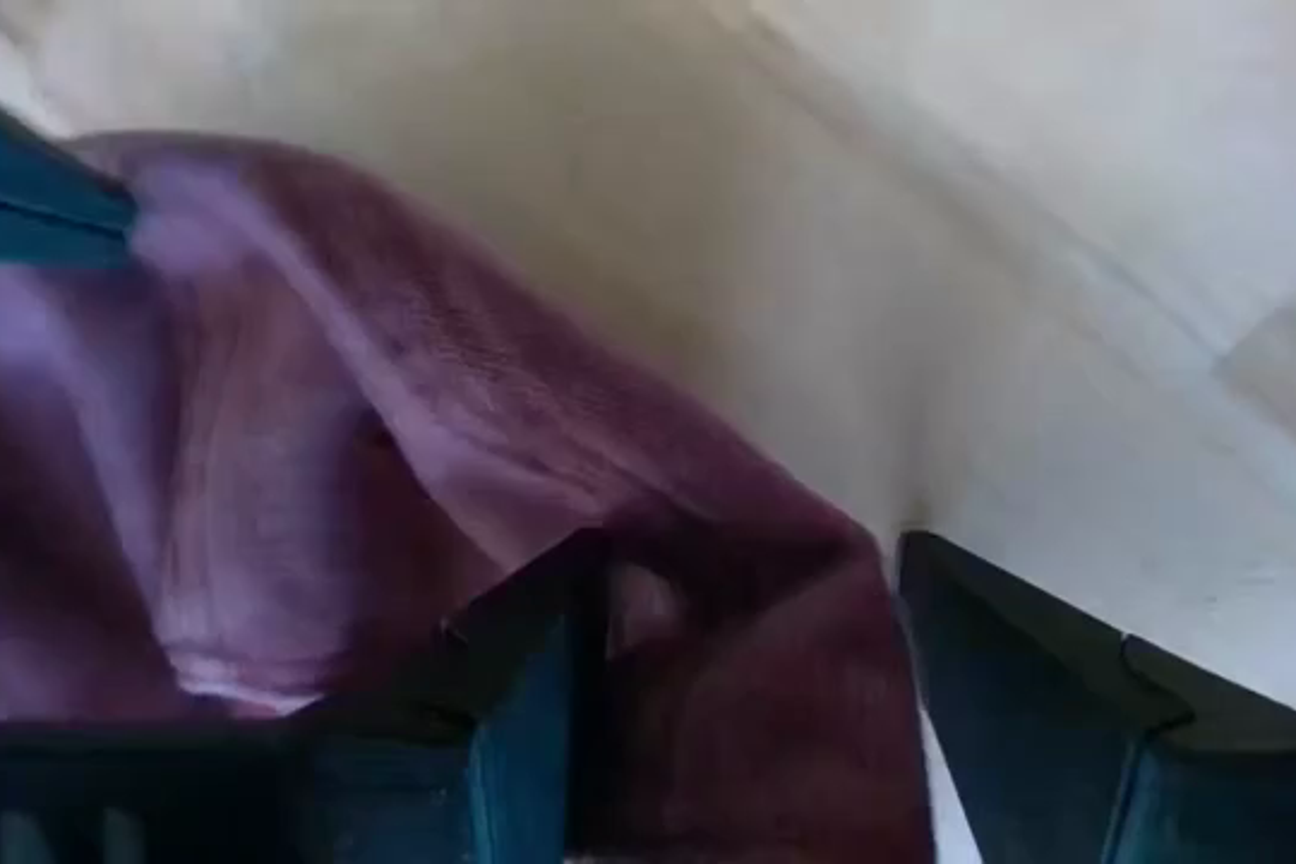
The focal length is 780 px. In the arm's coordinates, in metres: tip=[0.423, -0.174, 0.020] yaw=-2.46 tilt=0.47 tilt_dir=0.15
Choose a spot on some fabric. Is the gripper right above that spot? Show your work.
Fabric: at (279, 428)
Spot straight below the gripper: (776, 573)
Gap right in the image ~ -0.074 m
Gap up in the image ~ 0.020 m
Image right, in the arm's axes = (cos(yaw), sin(yaw)) = (cos(-2.46), sin(-2.46)) = (-0.777, -0.630)
Image up, in the arm's axes = (-sin(yaw), cos(yaw)) = (0.630, -0.777)
Move = gap right * image right + gap up * image up = -0.074 * (-0.777, -0.630) + 0.020 * (0.630, -0.777) = (0.070, 0.031) m
New position = tip + move = (0.423, -0.174) + (0.070, 0.031) = (0.493, -0.143) m
Length of the move = sqrt(0.070**2 + 0.031**2) = 0.077 m
Lined up (within 0.02 m)? 0.077 >= 0.02, so no
